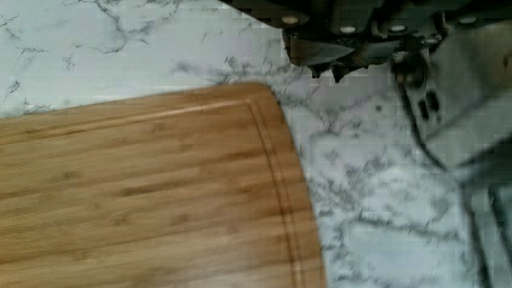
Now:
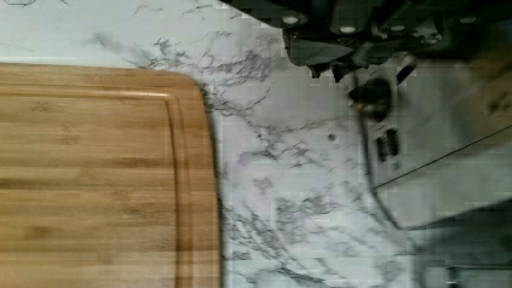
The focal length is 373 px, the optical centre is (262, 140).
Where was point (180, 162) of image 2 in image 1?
[269, 150]
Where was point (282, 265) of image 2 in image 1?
[359, 215]
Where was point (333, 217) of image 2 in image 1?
[391, 171]
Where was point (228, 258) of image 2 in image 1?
[317, 216]
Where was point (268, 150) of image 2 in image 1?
[330, 129]
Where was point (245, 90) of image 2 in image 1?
[301, 84]
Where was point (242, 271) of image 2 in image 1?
[330, 224]
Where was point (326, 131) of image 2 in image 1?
[373, 104]
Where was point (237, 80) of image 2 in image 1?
[294, 77]
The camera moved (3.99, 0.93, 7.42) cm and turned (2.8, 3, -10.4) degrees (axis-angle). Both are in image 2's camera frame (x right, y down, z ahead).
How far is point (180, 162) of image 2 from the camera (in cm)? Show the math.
In image 1: (269, 150)
Lens distortion: small
With the camera's turn undone = (269, 150) rotated by (-2.8, -3, 10.4) degrees = (246, 168)
Disparity in x = 246 - 180 = 66 px
Pixels from centre = 246 - 262 = -16 px
Depth = (focal length * move right - pixels from centre * move ahead) / disparity = (373 * 3.99 - (-16) * 7.42) / 66 = (1488.27 - (-118.72)) / 66 = 1606.99 / 66 = 24.3 cm
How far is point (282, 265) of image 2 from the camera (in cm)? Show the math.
In image 1: (359, 215)
Lens distortion: small
With the camera's turn undone = (359, 215) rotated by (-2.8, -3, 10.4) degrees = (323, 248)
Disparity in x = 323 - 282 = 41 px
Pixels from centre = 323 - 262 = 61 px
Depth = (focal length * move right - pixels from centre * move ahead) / disparity = (373 * 3.99 - 61 * 7.42) / 41 = (1488.27 - 452.62) / 41 = 1035.65 / 41 = 25.3 cm
